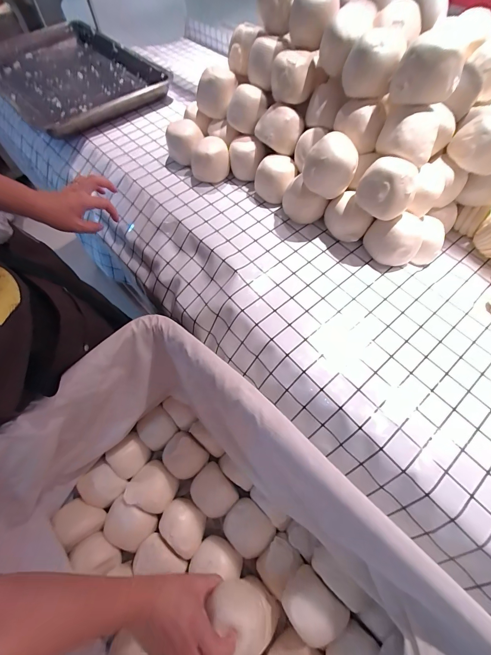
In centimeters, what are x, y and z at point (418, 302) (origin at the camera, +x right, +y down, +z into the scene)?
(29.9, -4.4, 50.5)

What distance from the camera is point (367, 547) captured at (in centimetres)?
33.6

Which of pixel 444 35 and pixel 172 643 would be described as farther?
pixel 444 35

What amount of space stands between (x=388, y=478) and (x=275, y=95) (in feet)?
2.314

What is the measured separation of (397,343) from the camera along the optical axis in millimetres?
462

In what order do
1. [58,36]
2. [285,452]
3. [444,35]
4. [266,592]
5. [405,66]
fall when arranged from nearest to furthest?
1. [285,452]
2. [405,66]
3. [266,592]
4. [444,35]
5. [58,36]

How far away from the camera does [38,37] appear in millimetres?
1145

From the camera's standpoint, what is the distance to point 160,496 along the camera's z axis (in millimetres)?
546

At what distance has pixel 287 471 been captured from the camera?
39.1cm

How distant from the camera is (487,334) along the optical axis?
473 mm

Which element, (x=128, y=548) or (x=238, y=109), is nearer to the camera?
(x=128, y=548)

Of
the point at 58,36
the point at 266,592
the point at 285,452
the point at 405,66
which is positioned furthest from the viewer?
the point at 58,36

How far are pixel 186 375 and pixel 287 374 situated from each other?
0.529ft

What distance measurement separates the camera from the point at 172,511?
1.744 ft

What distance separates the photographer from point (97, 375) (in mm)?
428

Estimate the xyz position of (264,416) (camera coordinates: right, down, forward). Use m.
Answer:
(0.025, 0.116, 0.380)

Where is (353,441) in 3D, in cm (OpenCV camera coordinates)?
(15.3, 16.0, 41.1)

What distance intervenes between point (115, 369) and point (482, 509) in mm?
526

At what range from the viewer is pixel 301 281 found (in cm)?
53.8

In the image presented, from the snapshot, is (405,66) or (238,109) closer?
(405,66)

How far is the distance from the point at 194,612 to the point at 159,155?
2.972 feet

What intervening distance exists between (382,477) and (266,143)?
0.645m

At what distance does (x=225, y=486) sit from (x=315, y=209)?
56.3cm
